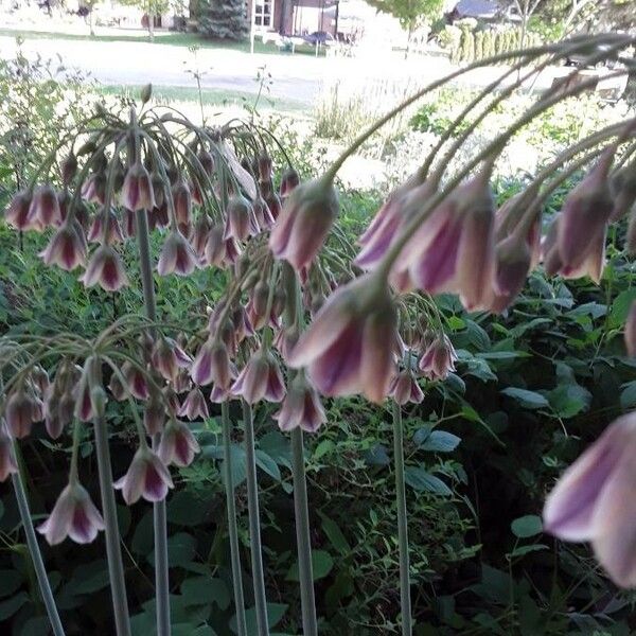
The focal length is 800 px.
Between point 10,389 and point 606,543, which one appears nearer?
point 606,543

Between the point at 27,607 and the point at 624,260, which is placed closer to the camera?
the point at 27,607

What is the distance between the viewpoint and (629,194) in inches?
14.5

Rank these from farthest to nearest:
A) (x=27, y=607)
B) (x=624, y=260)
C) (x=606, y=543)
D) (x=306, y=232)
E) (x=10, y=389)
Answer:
1. (x=624, y=260)
2. (x=27, y=607)
3. (x=10, y=389)
4. (x=306, y=232)
5. (x=606, y=543)

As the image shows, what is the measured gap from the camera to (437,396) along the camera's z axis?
69.2 inches

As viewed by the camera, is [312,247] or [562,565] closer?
[312,247]

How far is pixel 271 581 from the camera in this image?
1.53 meters

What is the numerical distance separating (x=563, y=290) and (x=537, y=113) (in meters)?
1.73

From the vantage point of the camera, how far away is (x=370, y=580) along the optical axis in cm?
148

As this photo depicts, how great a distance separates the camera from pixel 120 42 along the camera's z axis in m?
9.58

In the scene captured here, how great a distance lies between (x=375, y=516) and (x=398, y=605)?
1.02 feet

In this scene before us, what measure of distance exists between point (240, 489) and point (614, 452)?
4.12 ft

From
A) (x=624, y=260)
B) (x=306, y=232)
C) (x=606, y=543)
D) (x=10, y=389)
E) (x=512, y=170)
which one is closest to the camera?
(x=606, y=543)

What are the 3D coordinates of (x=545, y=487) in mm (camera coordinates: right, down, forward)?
(481, 358, 1696)

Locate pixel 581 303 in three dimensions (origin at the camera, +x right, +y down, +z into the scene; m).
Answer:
(0.71, -0.04, 2.18)

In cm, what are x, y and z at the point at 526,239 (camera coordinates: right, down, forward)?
(10, -4, 38)

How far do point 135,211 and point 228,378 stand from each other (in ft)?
0.67

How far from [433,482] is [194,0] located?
8.54m

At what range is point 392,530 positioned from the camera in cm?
157

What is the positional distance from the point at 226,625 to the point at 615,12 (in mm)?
6776

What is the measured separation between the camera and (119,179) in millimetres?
839

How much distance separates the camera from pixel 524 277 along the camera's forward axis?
372 mm

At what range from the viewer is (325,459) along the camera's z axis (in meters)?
1.48
